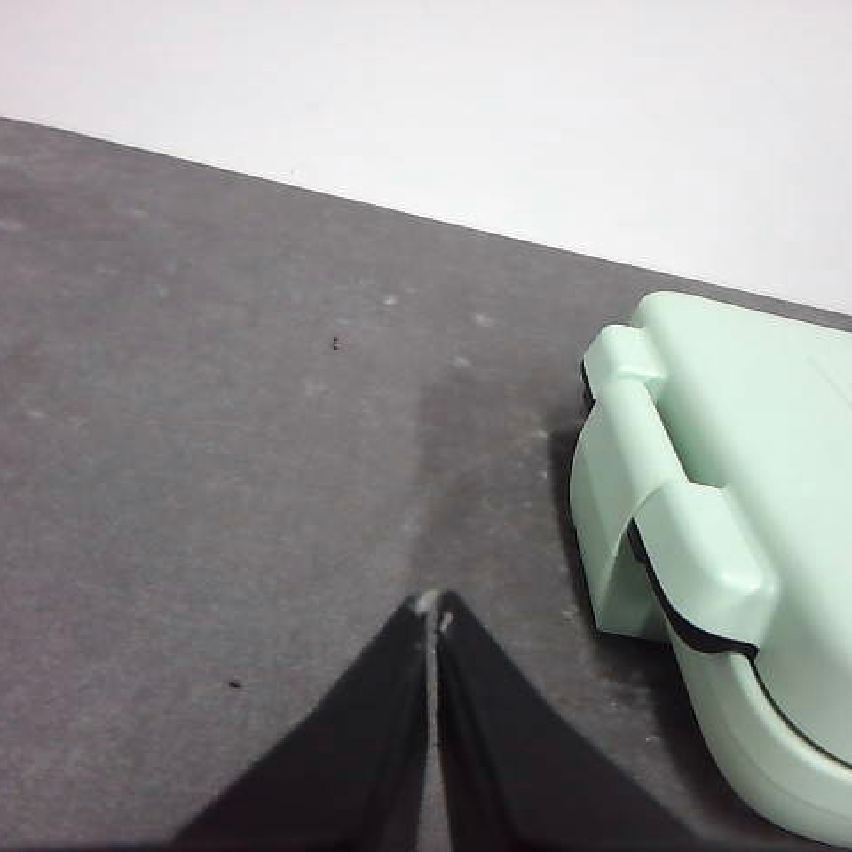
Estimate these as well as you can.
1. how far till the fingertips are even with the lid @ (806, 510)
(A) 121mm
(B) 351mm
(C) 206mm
A
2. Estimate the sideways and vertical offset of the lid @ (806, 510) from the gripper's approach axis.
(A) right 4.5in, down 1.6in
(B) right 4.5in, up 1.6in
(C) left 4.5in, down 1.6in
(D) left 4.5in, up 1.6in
A
